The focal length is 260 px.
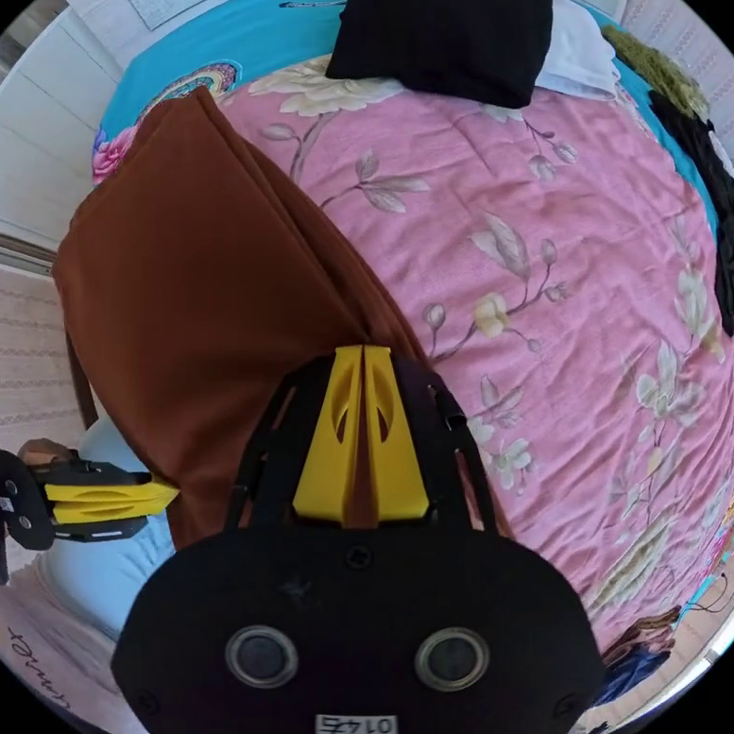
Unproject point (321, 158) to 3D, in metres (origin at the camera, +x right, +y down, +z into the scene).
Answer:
(-0.042, -0.193, 0.196)

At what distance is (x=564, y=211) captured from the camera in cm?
18.8

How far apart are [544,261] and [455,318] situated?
10.6cm

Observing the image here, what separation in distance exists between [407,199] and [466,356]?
0.464ft

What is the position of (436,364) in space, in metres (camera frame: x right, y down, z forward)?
(0.053, -0.002, 0.196)

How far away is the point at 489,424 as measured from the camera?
199 millimetres

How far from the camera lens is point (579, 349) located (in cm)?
19.7

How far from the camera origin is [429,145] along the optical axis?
0.197 m

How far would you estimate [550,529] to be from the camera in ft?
0.684

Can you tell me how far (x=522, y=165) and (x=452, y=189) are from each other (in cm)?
9.3

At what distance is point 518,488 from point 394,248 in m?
0.235

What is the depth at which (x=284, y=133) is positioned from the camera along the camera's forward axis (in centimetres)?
19.4

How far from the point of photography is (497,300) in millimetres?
194

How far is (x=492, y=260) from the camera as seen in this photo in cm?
19.3

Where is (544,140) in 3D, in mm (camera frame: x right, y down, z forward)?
(202, -247, 183)

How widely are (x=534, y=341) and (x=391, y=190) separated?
17.9 centimetres

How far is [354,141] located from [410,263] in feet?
0.469

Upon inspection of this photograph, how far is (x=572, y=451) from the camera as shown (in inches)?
8.02
